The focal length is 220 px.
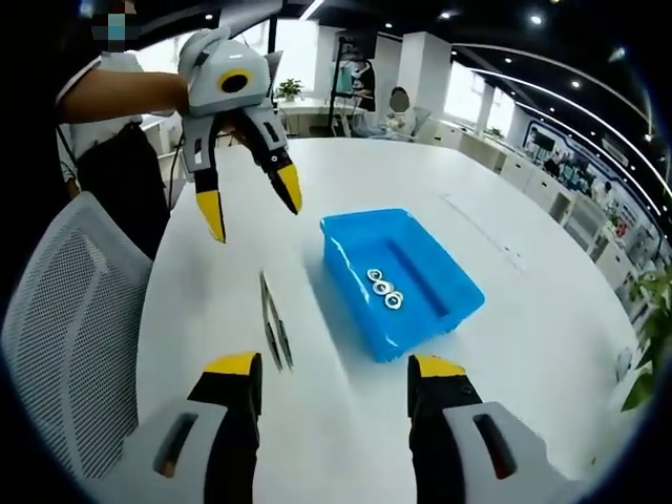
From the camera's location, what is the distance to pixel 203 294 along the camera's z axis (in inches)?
8.62

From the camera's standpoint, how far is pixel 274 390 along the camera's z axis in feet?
0.520

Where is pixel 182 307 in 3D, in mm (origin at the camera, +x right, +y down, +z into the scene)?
(-175, 57, 201)

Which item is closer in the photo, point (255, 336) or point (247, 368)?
point (247, 368)

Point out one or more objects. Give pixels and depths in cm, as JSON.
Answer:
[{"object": "container", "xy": [441, 285], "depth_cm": 23.6}, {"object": "tweezers", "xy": [275, 327], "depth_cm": 20.4}]

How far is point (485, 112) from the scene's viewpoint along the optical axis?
3.601m

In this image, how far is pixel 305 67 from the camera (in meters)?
2.839

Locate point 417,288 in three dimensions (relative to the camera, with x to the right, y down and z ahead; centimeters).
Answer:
(9.7, 3.8, 25.5)

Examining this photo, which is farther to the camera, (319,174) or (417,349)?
(319,174)

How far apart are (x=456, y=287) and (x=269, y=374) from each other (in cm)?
20.6

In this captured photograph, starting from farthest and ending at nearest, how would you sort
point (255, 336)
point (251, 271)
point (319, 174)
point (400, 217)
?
1. point (319, 174)
2. point (400, 217)
3. point (251, 271)
4. point (255, 336)

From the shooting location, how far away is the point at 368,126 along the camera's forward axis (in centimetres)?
223.0

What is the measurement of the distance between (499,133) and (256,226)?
6029 mm

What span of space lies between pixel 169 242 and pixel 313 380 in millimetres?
294

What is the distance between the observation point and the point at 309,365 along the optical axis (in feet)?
0.589

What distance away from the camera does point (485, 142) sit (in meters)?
2.137

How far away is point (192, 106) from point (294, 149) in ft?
1.751

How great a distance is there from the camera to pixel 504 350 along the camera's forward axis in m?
0.193
